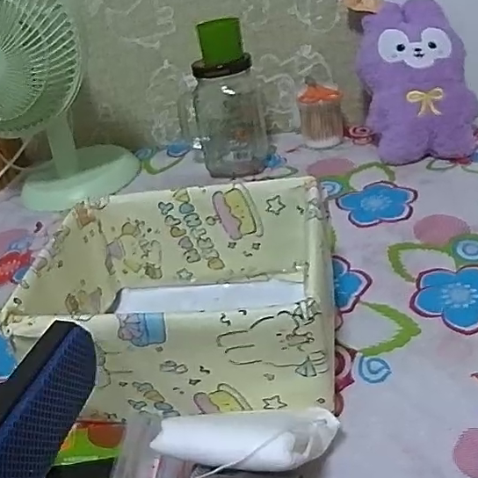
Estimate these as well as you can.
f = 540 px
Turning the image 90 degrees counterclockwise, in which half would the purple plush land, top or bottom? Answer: Top
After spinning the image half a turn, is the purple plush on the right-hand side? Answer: No
